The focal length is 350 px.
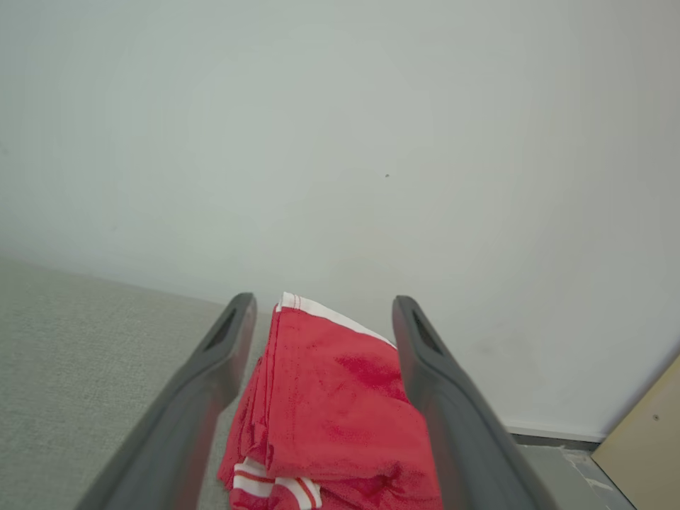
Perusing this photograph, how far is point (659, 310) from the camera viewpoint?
2.561 feet

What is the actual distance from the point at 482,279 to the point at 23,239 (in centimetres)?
76.6

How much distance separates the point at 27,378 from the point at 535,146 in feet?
2.34

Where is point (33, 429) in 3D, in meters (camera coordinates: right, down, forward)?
(-0.190, 0.108, 0.192)

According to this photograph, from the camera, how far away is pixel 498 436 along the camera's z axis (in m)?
0.06

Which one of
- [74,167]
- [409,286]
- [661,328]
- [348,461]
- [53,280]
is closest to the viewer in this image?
[348,461]

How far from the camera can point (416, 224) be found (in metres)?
0.61

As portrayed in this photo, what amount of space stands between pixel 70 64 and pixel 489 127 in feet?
1.98

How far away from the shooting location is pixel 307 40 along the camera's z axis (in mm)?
489

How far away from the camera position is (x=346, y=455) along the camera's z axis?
20.5 cm

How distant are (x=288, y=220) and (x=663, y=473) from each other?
3.361ft

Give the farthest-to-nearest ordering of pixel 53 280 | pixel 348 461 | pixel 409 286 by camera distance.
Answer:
pixel 409 286
pixel 53 280
pixel 348 461

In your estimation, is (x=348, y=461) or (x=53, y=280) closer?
(x=348, y=461)

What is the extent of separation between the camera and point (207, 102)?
1.599 ft

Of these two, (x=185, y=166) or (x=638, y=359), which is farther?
(x=638, y=359)

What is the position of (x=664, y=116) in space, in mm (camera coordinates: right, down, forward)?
(567, -243, 623)

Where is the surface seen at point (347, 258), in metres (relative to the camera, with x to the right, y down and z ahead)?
(0.007, 0.005, 0.599)

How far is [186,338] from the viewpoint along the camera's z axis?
322 millimetres

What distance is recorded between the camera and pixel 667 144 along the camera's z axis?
0.64 m

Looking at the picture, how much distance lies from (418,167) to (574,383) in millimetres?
661

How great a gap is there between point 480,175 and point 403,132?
0.511 feet

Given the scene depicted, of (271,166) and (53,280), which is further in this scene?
(271,166)

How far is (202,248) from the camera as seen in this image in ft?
1.79
